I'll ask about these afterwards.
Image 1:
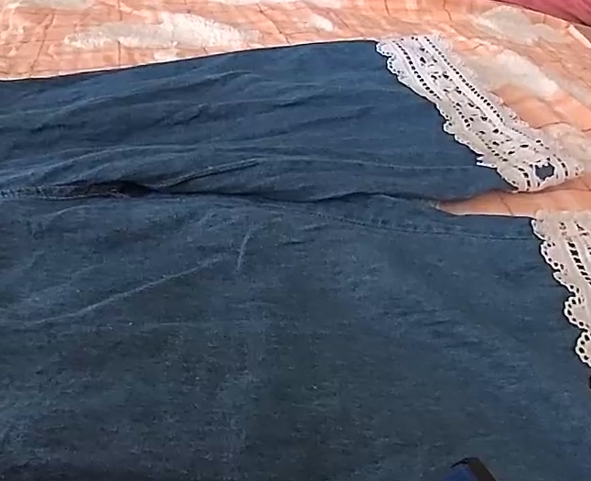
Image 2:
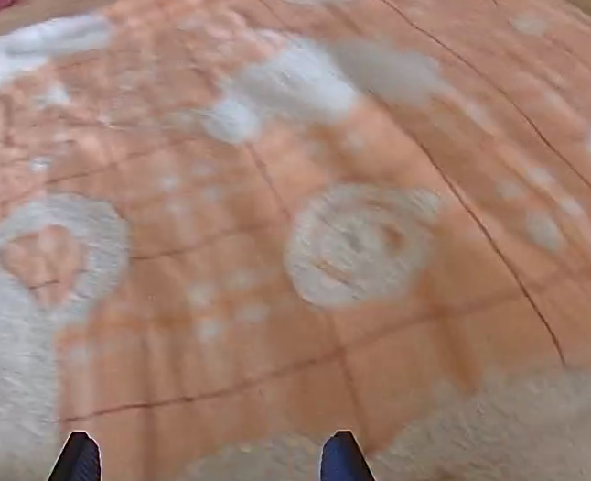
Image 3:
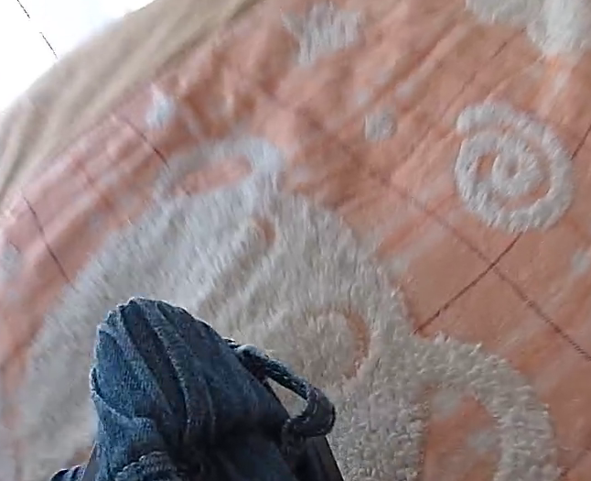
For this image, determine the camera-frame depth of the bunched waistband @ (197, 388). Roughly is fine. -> Roughly 11 cm
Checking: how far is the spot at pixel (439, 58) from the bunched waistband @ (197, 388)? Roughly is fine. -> Roughly 27 cm
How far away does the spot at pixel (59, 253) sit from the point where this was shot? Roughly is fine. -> Roughly 30 cm
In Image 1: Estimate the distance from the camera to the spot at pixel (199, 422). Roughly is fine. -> Roughly 18 cm
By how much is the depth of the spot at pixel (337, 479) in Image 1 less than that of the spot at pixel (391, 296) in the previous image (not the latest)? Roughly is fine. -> 4 cm
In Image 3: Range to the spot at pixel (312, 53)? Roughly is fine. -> Roughly 36 cm
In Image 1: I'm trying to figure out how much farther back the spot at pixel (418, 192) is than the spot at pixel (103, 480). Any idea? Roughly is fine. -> Roughly 13 cm
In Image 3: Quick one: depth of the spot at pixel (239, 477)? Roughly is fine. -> Roughly 10 cm
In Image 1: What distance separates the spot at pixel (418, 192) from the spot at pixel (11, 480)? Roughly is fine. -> Roughly 23 cm
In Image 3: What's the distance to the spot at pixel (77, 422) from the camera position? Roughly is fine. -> Roughly 23 cm
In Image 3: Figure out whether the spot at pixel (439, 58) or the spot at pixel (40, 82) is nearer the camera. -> The spot at pixel (439, 58)
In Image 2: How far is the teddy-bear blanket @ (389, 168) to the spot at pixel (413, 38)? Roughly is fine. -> Roughly 13 cm
